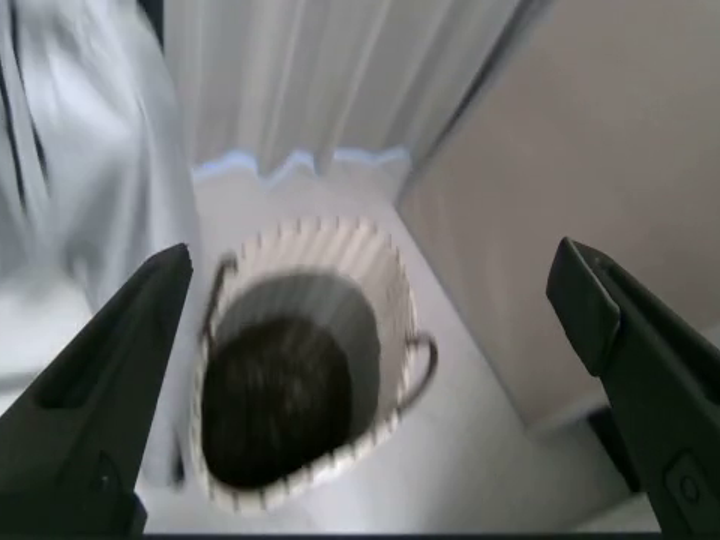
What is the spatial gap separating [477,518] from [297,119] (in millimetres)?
1166

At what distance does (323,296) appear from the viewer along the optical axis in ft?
3.483

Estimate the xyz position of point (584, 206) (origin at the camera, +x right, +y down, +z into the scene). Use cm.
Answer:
(51.8, -14.9, 115.0)

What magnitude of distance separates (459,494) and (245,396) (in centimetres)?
56.8

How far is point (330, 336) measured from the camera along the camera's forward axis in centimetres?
112.2

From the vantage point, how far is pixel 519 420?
136.1 cm

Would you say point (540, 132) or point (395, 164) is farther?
point (395, 164)

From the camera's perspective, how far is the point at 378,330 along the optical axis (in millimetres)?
967

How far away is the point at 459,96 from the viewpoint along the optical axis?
1557mm

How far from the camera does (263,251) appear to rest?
2.687 ft

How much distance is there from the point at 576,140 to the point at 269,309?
2.629ft

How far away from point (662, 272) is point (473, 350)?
55.6 centimetres

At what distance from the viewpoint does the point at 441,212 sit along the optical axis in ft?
5.022

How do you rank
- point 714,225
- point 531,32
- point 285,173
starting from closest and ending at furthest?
1. point 714,225
2. point 531,32
3. point 285,173

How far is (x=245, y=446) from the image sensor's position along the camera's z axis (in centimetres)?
104.2

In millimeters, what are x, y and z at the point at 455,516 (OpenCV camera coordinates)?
(222, 577, 1145)

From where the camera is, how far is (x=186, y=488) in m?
0.954

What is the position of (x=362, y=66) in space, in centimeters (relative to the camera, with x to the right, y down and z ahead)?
(0.5, -55.7, 132.6)

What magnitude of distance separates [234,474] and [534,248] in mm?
903

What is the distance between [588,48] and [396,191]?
768 millimetres

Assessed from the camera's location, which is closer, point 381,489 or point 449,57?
point 381,489

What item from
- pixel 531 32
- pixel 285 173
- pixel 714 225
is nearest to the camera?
pixel 714 225
